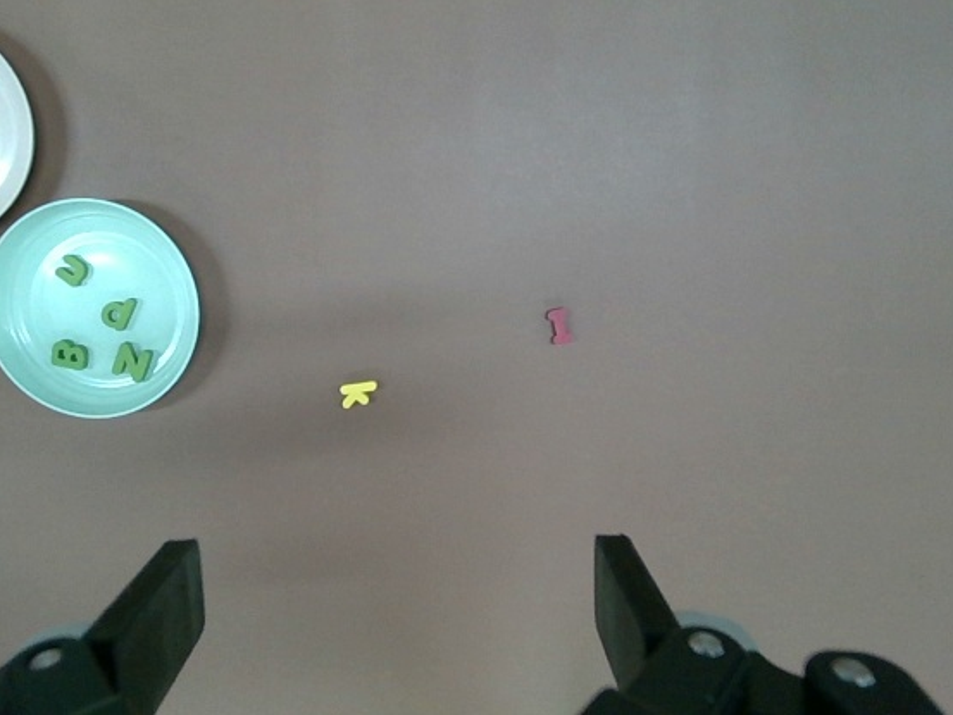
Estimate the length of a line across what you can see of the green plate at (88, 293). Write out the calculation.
Real span ≈ 19.7 cm
Edge pixels: (89, 200), (89, 417)
Span in the image = 417 − 200 = 217 px
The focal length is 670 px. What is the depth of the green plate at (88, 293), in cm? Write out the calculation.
Distance = focal length × real span / span in the image = 670 × 19.7 / 217 = 60.8 cm
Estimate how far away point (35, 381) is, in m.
0.607
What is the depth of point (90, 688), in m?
0.094
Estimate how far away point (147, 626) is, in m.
0.121
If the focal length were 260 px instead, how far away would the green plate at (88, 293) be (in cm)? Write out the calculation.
Distance = focal length × real span / span in the image = 260 × 19.7 / 217 = 23.6 cm
